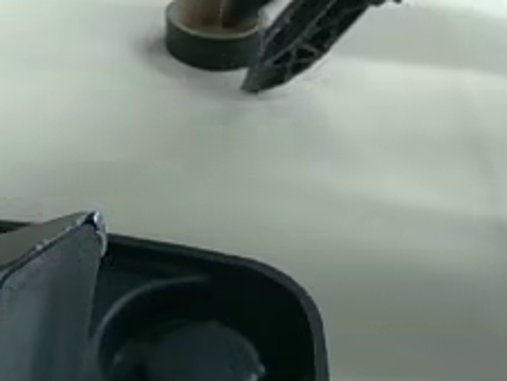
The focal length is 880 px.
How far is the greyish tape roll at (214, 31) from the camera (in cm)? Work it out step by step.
True span ≈ 4.3 cm
Opposite edges: (167, 31), (259, 31)
Span in pixels = 259 − 167 = 92 px
Distance = focal length × true span / span in pixels = 880 × 4.3 / 92 = 41.1 cm
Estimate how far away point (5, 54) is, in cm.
39.1
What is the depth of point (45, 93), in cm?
37.1
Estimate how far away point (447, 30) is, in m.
0.487
